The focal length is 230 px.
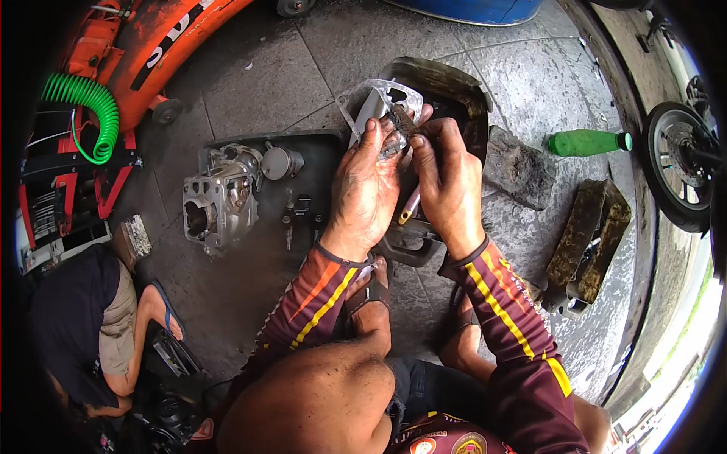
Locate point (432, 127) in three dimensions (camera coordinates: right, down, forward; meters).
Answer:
(0.056, -0.095, 0.206)

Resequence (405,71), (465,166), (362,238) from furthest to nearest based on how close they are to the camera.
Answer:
(405,71) > (362,238) > (465,166)

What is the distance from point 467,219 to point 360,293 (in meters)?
0.286

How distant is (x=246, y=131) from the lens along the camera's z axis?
42.9cm

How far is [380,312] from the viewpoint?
0.426 m

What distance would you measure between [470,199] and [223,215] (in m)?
0.371

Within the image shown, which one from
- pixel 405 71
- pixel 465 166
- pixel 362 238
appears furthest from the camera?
pixel 405 71

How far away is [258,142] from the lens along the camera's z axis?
1.415 ft

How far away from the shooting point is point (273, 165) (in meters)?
0.375

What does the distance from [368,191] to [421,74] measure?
26.5 cm

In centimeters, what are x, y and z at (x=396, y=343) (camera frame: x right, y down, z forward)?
(5.2, 28.8, 51.7)

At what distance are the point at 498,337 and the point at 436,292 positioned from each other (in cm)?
24.0

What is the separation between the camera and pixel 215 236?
0.338 meters

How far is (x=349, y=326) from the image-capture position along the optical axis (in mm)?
472

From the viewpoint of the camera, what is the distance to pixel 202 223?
0.375 metres

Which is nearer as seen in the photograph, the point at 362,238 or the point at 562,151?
the point at 362,238

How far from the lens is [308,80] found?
1.313ft

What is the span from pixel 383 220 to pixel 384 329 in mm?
267

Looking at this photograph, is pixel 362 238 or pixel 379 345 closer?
pixel 362 238

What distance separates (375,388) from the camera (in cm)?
17.0

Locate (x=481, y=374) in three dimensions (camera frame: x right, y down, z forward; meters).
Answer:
(0.199, 0.279, 0.337)

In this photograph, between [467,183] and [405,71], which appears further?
[405,71]

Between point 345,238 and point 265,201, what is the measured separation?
0.319 m
